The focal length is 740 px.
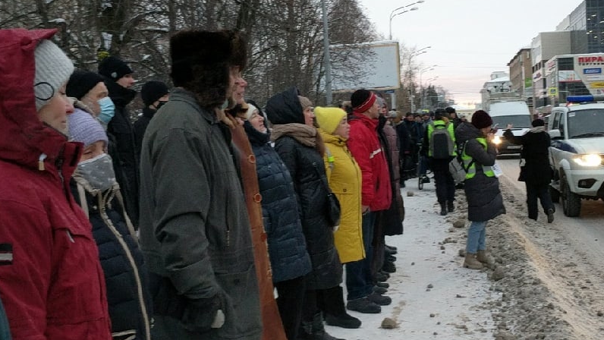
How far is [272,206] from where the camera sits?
14.4 ft

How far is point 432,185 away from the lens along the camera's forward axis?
21.1 metres

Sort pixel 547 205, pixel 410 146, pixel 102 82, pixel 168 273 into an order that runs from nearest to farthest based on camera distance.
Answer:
pixel 168 273
pixel 102 82
pixel 547 205
pixel 410 146

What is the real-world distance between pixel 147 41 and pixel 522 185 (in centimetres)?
1089

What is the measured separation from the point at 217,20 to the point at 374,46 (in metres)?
24.6

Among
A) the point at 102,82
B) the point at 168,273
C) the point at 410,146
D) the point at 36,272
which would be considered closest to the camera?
the point at 36,272

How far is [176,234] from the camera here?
9.23 feet

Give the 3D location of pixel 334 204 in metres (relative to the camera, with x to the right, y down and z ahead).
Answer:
(0.24, 0.25, 5.53)

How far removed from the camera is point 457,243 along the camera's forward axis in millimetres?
10325

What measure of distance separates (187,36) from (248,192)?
0.81m

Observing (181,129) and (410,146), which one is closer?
(181,129)

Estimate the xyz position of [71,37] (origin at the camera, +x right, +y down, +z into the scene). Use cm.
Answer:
(-299, -172, 947)

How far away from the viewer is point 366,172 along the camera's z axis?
7088 millimetres

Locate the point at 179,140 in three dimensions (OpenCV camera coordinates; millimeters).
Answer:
(-490, -118, 2941)

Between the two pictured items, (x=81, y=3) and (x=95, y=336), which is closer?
(x=95, y=336)

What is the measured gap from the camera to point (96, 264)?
7.41 ft

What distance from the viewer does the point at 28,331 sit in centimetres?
191

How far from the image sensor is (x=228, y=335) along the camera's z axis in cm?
300

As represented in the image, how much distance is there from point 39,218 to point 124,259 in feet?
1.98

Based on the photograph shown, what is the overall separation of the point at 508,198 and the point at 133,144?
1118cm

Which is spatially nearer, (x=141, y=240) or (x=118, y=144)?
(x=141, y=240)

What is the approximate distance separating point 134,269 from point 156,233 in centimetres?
29

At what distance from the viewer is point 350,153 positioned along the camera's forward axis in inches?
266
